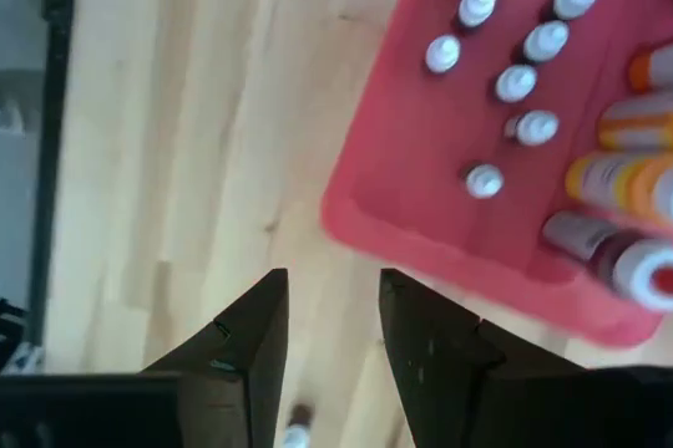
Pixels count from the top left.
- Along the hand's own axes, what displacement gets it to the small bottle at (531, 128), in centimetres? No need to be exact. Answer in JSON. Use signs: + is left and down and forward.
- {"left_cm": -12, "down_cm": -3, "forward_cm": 13}
